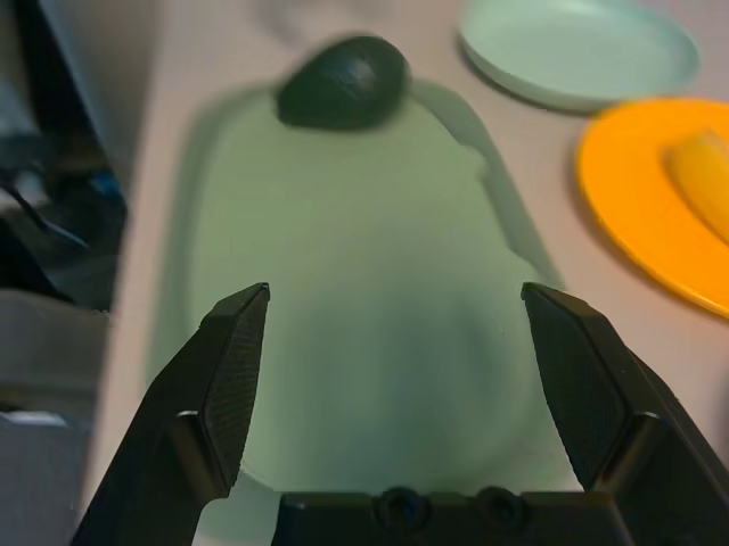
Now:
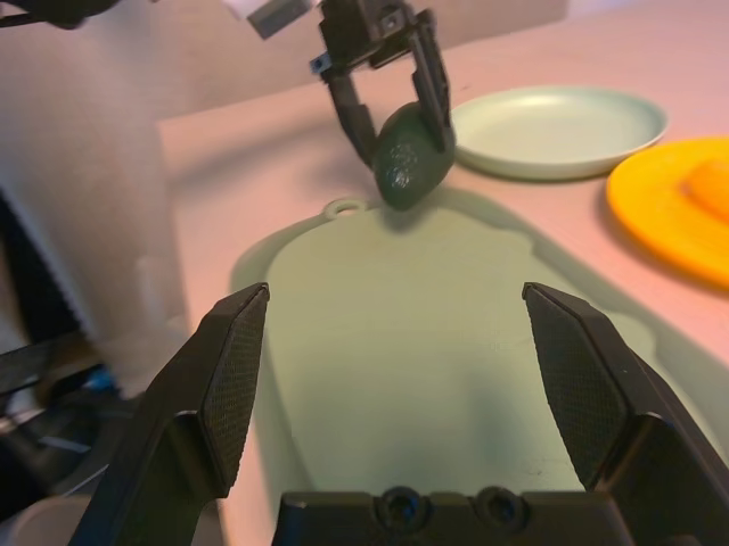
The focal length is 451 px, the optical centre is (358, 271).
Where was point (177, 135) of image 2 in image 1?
out of view
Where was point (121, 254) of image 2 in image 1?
[135, 64]
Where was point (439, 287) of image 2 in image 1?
[368, 186]
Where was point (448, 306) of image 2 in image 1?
[366, 208]
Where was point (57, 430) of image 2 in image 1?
[61, 220]
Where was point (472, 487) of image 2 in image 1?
[302, 368]
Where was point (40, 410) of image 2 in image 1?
[46, 198]
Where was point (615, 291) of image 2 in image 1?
[529, 239]
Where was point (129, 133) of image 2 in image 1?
out of view
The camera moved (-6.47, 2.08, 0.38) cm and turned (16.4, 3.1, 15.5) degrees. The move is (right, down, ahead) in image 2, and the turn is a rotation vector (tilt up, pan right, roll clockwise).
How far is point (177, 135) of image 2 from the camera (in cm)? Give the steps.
Same point in image 1: out of view, so can't triangulate
Depth by eye ≈ 58.1 cm
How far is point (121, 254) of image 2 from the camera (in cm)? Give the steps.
Same point in image 1: (135, 64)
Lens distortion: small
Without the rotation = (135, 64) rotated by (-16.4, -3.1, -15.5) degrees = (91, 266)
Disparity in x = 91 − 121 = -30 px
Pixels from centre = 91 − 358 = -267 px
Depth = (focal length × move right − pixels from centre × move ahead) ÷ disparity = (451 × (-6.47) − (-267) × 0.38) ÷ (-30) = (-2917.97 − (-101.46)) ÷ (-30) = -2816.51 ÷ (-30) = 93.9 cm
